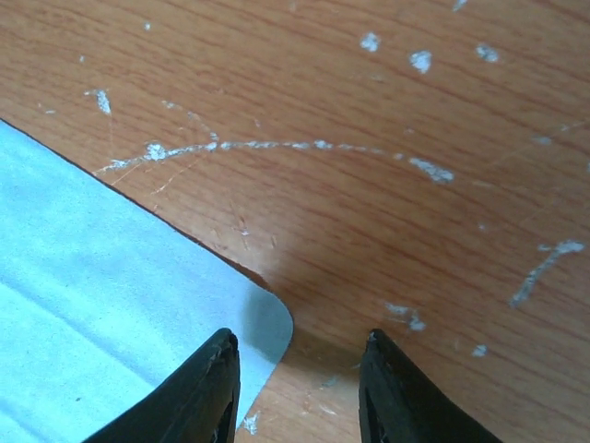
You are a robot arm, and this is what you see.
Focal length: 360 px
the pale blue cloth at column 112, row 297 offset from fingertips along pointing direction	1.8 cm
the pale blue cloth side relative to gripper (left/right)	Left
